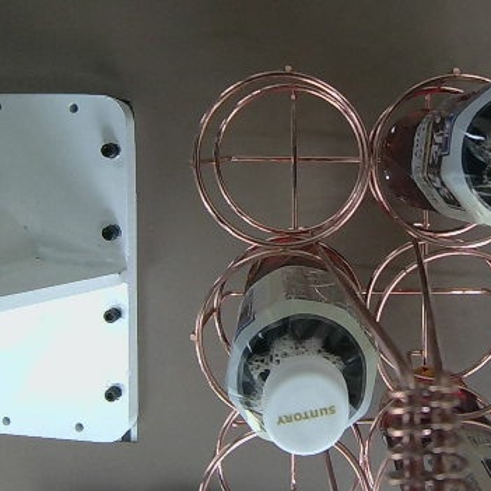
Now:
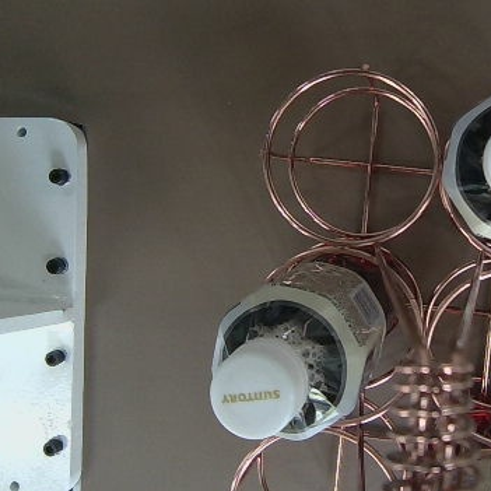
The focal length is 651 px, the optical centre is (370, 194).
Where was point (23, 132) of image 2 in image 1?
[74, 108]
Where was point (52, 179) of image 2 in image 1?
[104, 153]
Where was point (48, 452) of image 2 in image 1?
[109, 398]
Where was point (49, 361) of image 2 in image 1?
[107, 318]
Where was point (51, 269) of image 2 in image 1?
[106, 235]
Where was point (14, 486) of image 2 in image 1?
[79, 426]
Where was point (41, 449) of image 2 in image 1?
[103, 395]
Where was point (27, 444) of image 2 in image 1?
[89, 390]
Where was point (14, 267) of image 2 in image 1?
[72, 233]
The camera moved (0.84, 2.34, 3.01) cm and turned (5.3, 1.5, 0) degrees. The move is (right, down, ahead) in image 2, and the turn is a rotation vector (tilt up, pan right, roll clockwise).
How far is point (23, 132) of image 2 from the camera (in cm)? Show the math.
In image 1: (74, 108)
Lens distortion: small
Without the rotation = (74, 108) rotated by (-5.3, -1.5, 0) degrees = (56, 168)
Disparity in y = 168 − 132 = 36 px
Pixels from centre = 168 − 194 = -26 px
Depth = (focal length × move down − pixels from centre × move ahead) ÷ disparity = (651 × 2.34 − (-26) × 3.01) ÷ 36 = (1523.34 − (-78.26)) ÷ 36 = 1601.6 ÷ 36 = 44.5 cm
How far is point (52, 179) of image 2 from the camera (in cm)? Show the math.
In image 1: (104, 153)
Lens distortion: small
Without the rotation = (104, 153) rotated by (-5.3, -1.5, 0) degrees = (84, 213)
Disparity in y = 213 − 179 = 34 px
Pixels from centre = 213 − 194 = 19 px
Depth = (focal length × move down − pixels from centre × move ahead) ÷ disparity = (651 × 2.34 − 19 × 3.01) ÷ 34 = (1523.34 − 57.19) ÷ 34 = 1466.15 ÷ 34 = 43.1 cm
